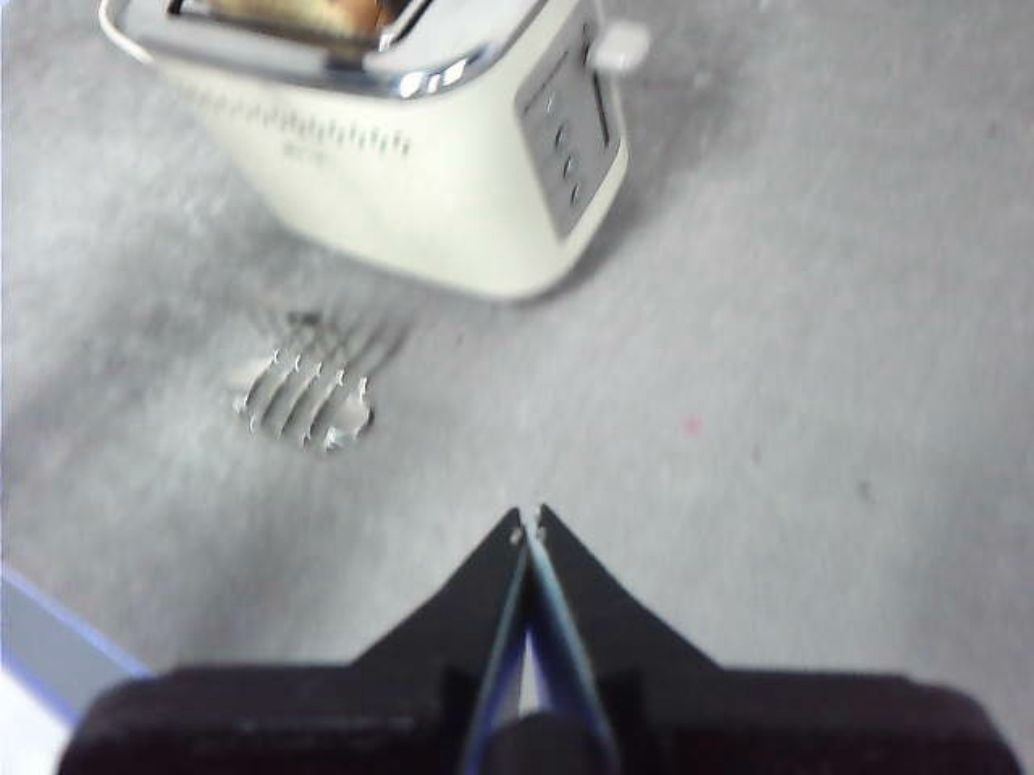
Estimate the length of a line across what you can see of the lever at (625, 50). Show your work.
Actual size: about 2.5 cm
Endpoints: (596, 41), (645, 56)
Size in the image = sqrt((645 - 596)^2 + (56 - 41)^2) = 51 px
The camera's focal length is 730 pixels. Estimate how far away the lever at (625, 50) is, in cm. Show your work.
Distance = focal length * actual size / size in the image = 730 * 2.5 / 51 = 35.8 cm
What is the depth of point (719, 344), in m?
0.420
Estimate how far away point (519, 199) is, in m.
0.378
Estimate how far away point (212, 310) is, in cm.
53.4
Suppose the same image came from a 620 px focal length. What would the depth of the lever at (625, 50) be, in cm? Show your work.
Distance = focal length * actual size / size in the image = 620 * 2.5 / 51 = 30.4 cm
